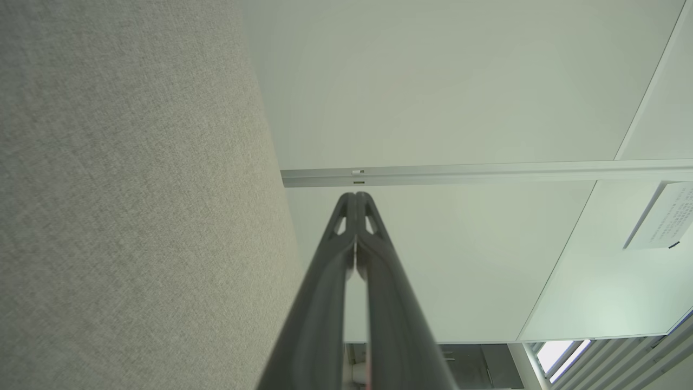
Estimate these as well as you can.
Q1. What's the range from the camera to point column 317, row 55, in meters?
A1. It's roughly 0.62 meters from the lens.

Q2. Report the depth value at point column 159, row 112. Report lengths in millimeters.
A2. 181 millimeters, roughly.

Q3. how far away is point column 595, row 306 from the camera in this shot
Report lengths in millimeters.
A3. It's 985 millimeters away.

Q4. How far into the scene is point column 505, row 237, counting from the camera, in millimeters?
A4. Close to 839 millimeters.

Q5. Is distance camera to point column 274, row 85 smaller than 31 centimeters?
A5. no

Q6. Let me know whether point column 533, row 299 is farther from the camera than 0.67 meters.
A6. yes

